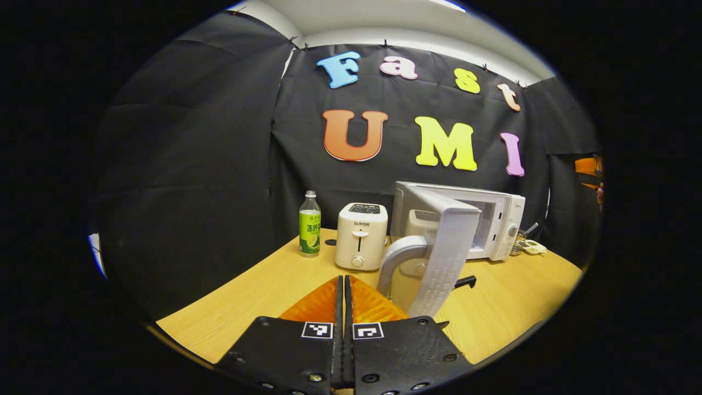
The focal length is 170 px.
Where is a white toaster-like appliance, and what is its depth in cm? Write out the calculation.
Pixel: (362, 228)
Edges: (337, 234), (385, 238)
Size in pixels = sqrt((385 - 337)^2 + (238 - 234)^2) = 48 px
Actual size: about 11.4 cm
Depth = focal length * actual size / size in pixels = 170 * 11.4 / 48 = 40.4 cm
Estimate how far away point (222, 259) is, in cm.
58.7
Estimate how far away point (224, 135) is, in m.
0.550
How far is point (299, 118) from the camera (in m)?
0.799
